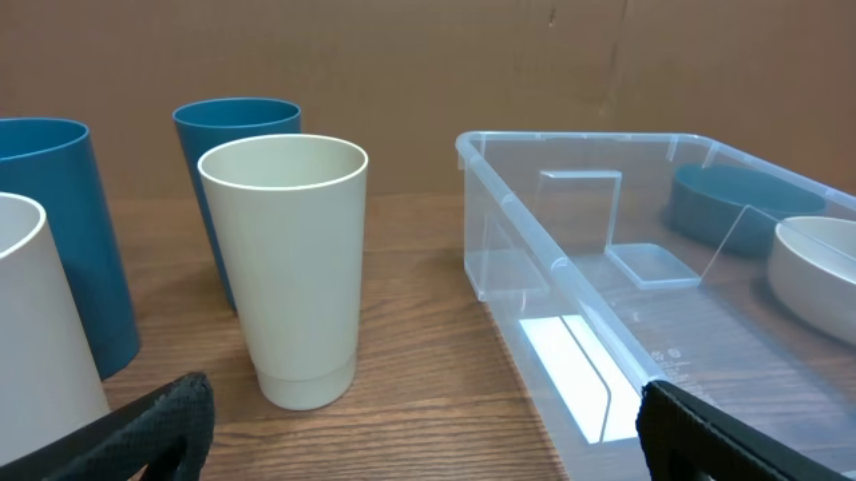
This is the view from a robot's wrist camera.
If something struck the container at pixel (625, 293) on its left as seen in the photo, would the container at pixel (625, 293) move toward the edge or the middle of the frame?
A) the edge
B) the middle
A
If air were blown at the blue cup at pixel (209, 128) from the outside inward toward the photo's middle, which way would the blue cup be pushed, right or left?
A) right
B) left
A
